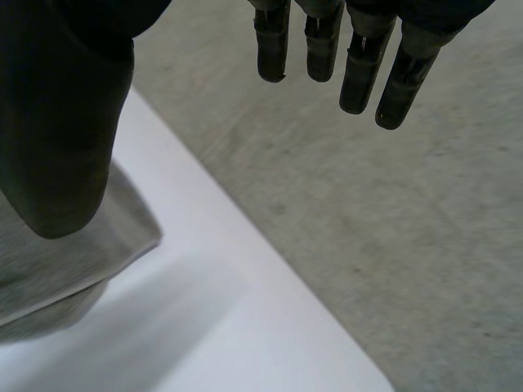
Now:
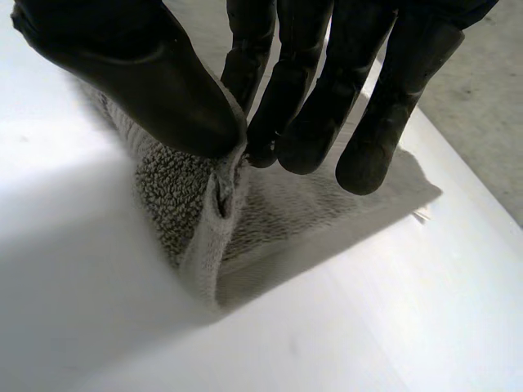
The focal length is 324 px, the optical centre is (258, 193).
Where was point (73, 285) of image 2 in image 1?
out of view
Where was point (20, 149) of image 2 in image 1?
out of view
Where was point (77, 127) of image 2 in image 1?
out of view
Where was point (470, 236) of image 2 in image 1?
[269, 368]
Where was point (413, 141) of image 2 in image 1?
[230, 268]
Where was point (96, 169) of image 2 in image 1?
out of view
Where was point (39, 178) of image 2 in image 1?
out of view
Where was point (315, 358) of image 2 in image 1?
out of view
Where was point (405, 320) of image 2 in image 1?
out of view
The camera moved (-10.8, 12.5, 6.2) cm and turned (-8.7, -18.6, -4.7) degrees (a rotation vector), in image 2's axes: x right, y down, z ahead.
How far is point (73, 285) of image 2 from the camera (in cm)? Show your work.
Same point in image 1: out of view, so can't triangulate
Depth by eye ≈ 11.5 cm
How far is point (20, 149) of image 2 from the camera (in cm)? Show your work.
Same point in image 1: out of view, so can't triangulate
Depth by eye ≈ 12.9 cm
